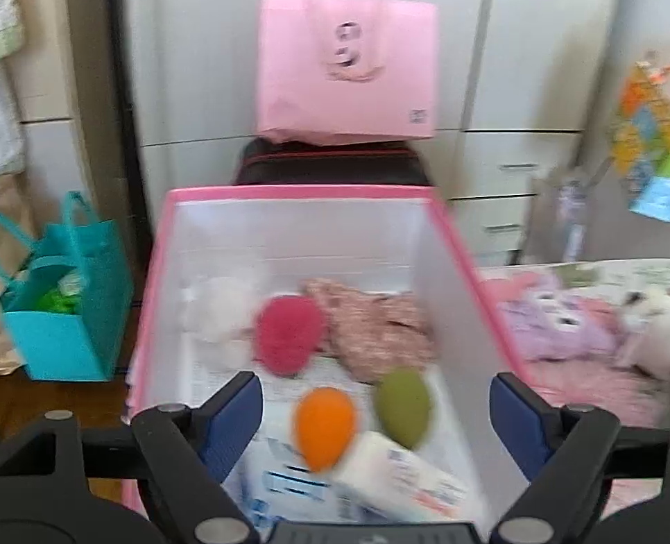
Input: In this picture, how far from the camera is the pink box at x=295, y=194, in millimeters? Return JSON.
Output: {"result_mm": 391}
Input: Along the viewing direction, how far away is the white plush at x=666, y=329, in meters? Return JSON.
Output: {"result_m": 0.368}
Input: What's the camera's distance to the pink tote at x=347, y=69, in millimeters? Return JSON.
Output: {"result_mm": 856}
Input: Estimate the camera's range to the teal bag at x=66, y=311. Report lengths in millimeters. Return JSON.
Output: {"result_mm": 815}
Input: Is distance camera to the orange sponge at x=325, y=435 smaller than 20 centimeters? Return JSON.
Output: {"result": false}
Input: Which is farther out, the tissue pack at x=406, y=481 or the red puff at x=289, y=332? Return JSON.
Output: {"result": "red puff"}
